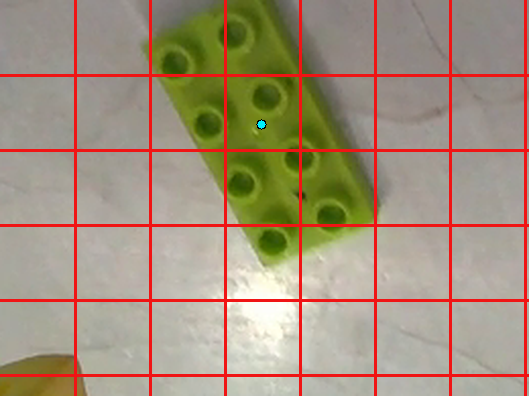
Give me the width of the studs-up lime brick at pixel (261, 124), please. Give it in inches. 1.3
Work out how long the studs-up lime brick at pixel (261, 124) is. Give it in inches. 2.4
